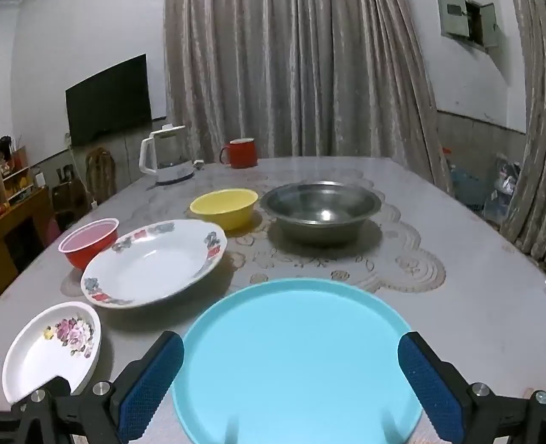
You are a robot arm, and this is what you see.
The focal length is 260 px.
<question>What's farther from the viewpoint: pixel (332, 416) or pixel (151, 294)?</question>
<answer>Pixel (151, 294)</answer>
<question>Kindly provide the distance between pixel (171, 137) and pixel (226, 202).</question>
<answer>Roughly 42.1 centimetres</answer>
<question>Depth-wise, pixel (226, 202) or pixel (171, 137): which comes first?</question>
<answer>Pixel (226, 202)</answer>
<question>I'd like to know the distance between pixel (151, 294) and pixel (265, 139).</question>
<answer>Roughly 179.3 centimetres</answer>
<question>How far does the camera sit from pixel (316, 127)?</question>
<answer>Roughly 185.6 centimetres</answer>
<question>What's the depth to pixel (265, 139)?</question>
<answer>Roughly 192.3 centimetres</answer>
